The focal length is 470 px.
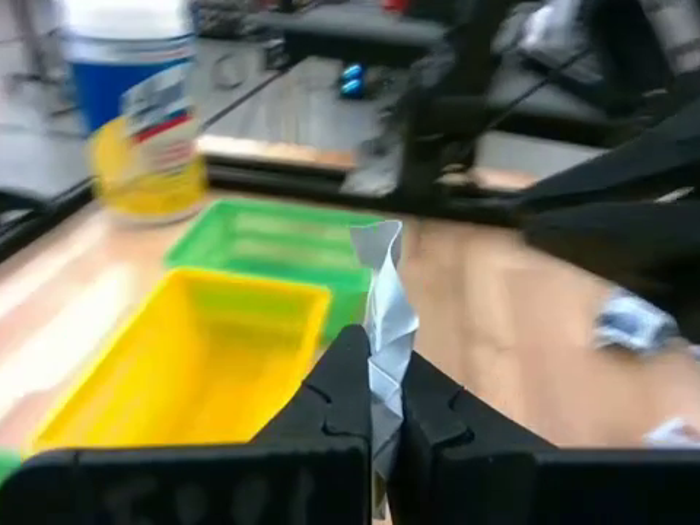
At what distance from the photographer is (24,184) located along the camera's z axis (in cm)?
248.6

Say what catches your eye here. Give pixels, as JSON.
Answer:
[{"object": "white packet", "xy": [385, 314]}]

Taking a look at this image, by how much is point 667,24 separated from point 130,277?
15.74 inches

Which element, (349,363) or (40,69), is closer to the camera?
(349,363)

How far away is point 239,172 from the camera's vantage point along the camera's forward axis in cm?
58.1

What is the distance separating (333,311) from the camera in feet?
1.130

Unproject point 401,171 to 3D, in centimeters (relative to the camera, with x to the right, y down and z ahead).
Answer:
(5.7, -10.1, 52.8)

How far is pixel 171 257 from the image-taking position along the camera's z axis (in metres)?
0.339

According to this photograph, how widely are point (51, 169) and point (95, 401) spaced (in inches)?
117.34

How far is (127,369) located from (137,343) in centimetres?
1.7

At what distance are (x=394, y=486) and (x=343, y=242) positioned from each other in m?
0.347

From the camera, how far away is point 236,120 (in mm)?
3391

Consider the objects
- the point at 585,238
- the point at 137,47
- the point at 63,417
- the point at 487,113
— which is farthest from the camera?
the point at 487,113

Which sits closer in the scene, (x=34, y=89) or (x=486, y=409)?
(x=486, y=409)

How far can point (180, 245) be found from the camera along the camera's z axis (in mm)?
352

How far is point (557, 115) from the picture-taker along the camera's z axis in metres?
0.774

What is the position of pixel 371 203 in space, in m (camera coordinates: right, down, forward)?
(0.024, -0.068, 0.549)

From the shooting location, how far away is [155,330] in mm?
299
